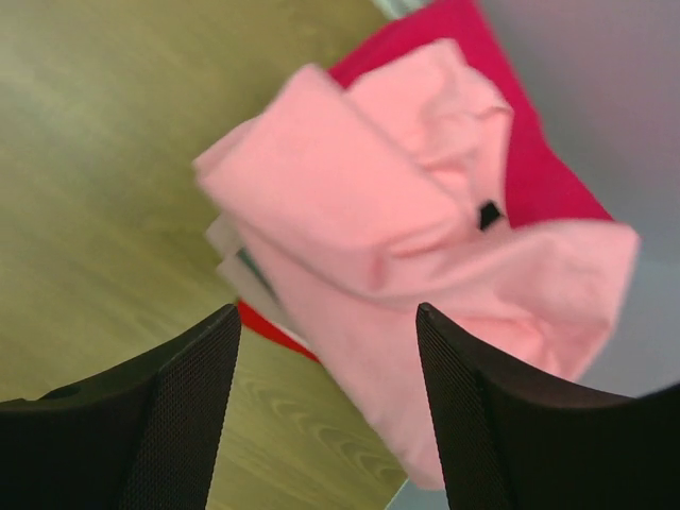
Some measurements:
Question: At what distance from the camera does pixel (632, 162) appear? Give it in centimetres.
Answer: 32.5

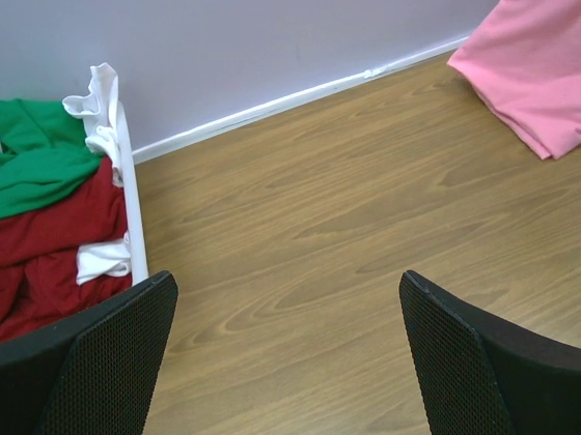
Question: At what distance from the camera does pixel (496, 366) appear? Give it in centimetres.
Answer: 7.4

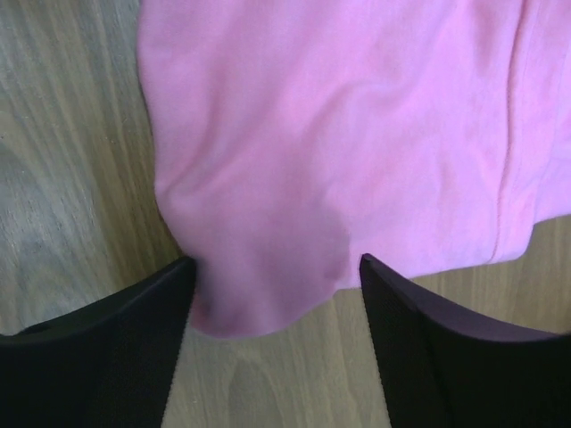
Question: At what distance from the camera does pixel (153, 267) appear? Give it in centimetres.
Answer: 14.8

